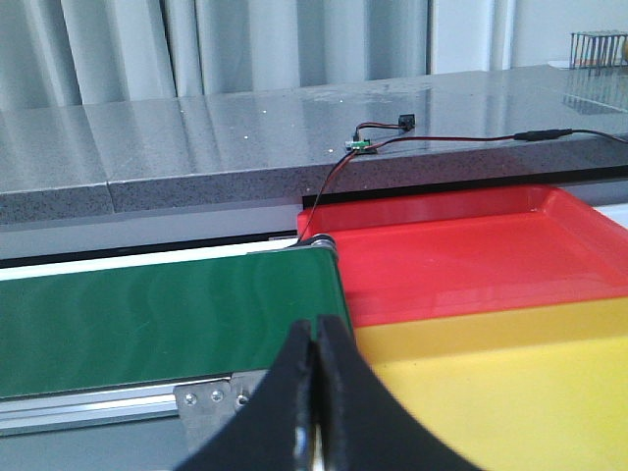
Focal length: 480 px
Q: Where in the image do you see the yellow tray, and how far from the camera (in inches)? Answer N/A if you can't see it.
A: <510, 392>, 13.5 inches
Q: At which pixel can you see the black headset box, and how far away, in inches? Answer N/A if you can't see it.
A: N/A
